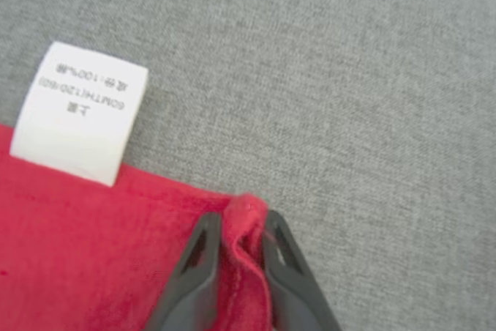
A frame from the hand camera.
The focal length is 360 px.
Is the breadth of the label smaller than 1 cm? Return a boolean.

false

